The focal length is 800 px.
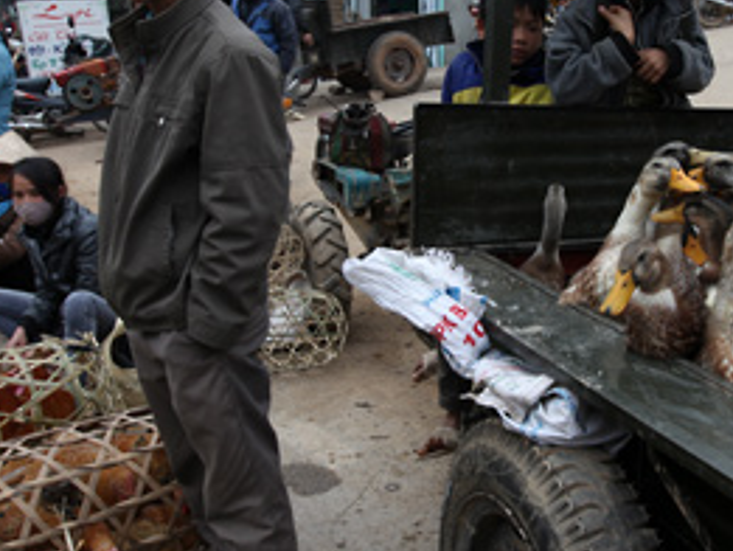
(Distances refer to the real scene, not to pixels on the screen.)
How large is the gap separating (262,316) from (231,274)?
9.6 inches

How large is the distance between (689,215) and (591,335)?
0.62 meters

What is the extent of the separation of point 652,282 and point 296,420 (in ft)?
7.70

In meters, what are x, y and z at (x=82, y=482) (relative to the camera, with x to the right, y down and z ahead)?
(-0.86, 0.62, 2.63)

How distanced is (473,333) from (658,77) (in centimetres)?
138

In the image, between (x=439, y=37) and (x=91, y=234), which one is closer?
(x=91, y=234)

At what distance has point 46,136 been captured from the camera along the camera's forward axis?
472 inches

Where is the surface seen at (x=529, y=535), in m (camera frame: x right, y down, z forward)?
(0.34, 0.52, 1.70)

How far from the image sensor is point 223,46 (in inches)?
79.0

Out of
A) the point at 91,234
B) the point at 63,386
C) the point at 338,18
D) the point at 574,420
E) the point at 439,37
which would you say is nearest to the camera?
the point at 574,420

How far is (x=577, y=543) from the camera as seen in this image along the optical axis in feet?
5.26

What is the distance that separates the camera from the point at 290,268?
4707 mm

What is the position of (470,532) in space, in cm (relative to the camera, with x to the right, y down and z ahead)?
(26, 62, 205)

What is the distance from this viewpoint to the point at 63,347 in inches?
129

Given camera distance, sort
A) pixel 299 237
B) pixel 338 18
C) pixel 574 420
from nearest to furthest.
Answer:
pixel 574 420, pixel 299 237, pixel 338 18

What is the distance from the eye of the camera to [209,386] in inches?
85.7

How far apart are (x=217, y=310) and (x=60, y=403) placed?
1.50 meters

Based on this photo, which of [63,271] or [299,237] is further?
[299,237]

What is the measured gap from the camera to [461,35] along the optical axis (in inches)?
586

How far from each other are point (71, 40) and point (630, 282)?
11.9m

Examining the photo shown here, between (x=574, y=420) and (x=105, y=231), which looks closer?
(x=574, y=420)

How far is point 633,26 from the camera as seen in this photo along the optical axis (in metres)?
2.81

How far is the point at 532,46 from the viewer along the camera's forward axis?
3.87 m
